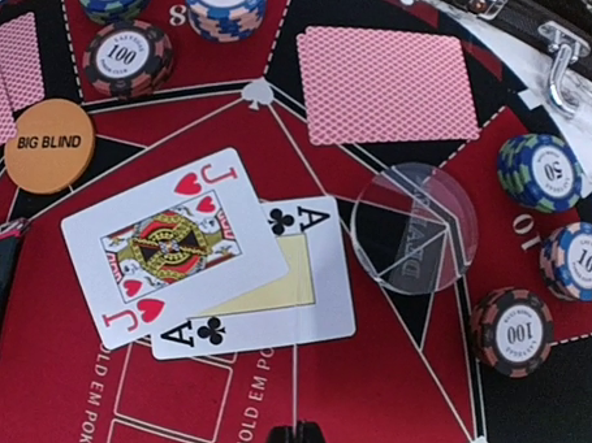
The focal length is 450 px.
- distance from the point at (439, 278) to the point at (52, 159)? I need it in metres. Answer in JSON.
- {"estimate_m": 0.188}
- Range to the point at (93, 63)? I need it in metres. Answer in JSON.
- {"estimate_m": 0.188}
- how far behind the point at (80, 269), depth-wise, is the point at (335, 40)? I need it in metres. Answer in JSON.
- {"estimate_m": 0.037}
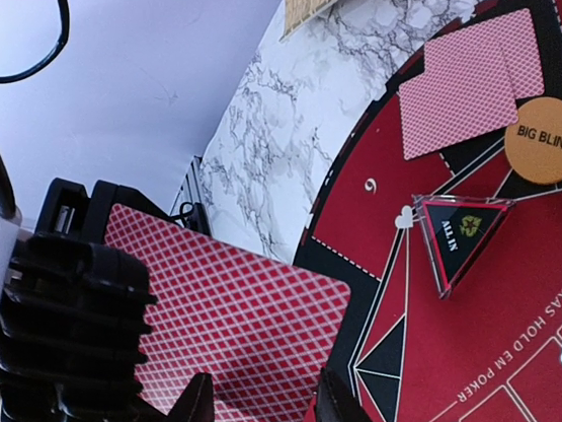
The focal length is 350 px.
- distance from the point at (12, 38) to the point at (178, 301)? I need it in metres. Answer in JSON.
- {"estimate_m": 0.553}
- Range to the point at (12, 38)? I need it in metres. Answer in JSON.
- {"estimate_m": 0.379}
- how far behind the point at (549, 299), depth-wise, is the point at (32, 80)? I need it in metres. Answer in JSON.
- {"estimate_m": 0.304}
